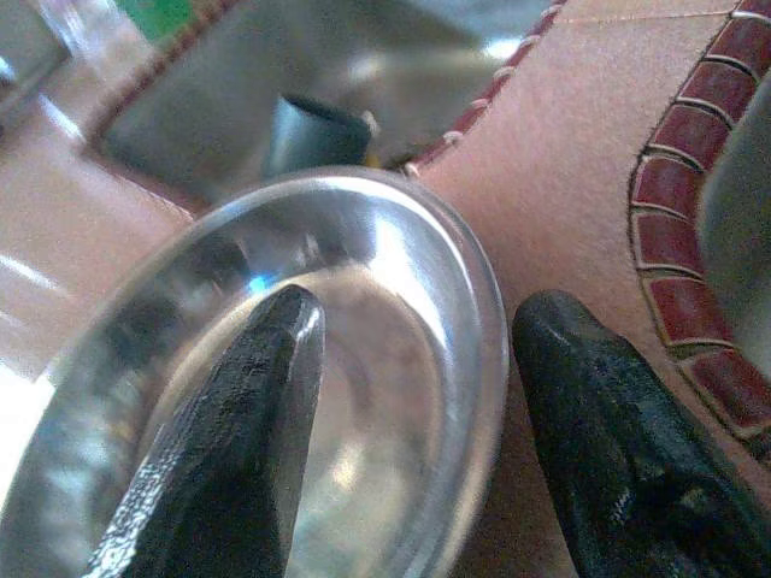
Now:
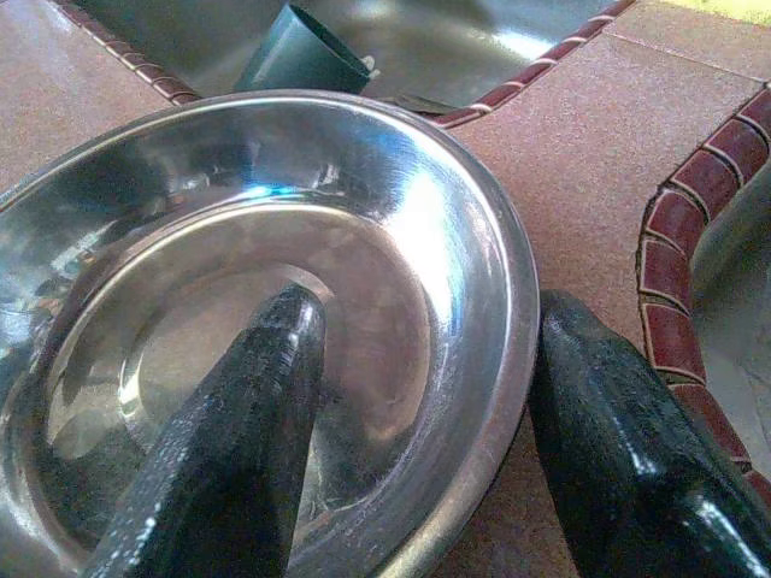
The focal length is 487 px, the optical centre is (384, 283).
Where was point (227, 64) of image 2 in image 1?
[252, 161]
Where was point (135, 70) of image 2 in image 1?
[161, 199]
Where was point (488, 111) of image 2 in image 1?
[458, 136]
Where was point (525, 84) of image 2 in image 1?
[489, 99]
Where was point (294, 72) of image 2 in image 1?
[302, 152]
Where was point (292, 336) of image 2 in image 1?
on the gripper
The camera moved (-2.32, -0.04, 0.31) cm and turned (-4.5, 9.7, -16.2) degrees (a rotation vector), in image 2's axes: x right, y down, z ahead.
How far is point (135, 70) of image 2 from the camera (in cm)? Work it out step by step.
In image 1: (161, 199)
Lens distortion: small
Corrected for the turn = (161, 199) rotated by (4.5, -9.7, 16.2) degrees = (90, 70)
Disparity in x = 90 - 135 = -45 px
Pixels from centre = 90 - 384 = -294 px
Depth = (focal length · move right - pixels from centre · move ahead) / disparity = (487 · (-2.32) - (-294) · 0.31) / (-45) = (-1129.84 - (-91.14)) / (-45) = -1038.7 / (-45) = 23.1 cm
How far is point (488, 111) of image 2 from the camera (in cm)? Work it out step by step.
In image 1: (458, 136)
Lens distortion: small
Corrected for the turn = (458, 136) rotated by (4.5, -9.7, 16.2) degrees = (420, 112)
Disparity in x = 420 - 488 = -68 px
Pixels from centre = 420 - 384 = 36 px
Depth = (focal length · move right - pixels from centre · move ahead) / disparity = (487 · (-2.32) - 36 · 0.31) / (-68) = (-1129.84 - 11.16) / (-68) = -1141 / (-68) = 16.8 cm
